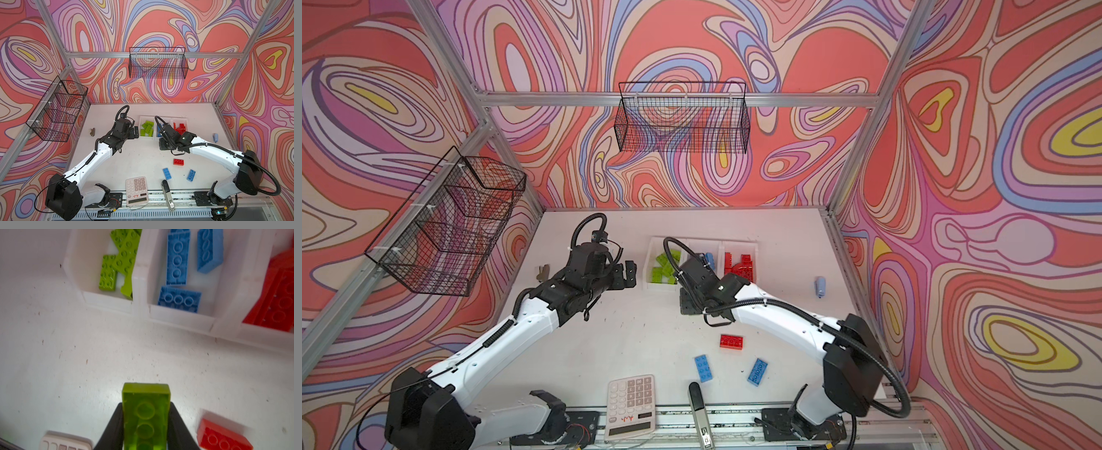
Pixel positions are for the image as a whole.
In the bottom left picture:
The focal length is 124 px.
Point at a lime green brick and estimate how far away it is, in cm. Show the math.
Location: (146, 418)
Endpoints: (123, 416), (168, 416)
Size in the image = 168 - 123 = 45 px
Physical size ≈ 2.9 cm
Depth = focal length × physical size / size in the image = 124 × 2.9 / 45 = 8.0 cm
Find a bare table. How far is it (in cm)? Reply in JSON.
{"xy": [69, 353], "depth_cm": 26.7}
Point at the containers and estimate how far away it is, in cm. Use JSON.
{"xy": [180, 315], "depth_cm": 17.7}
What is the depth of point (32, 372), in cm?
28.8
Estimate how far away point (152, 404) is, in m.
0.08
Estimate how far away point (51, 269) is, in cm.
28.8
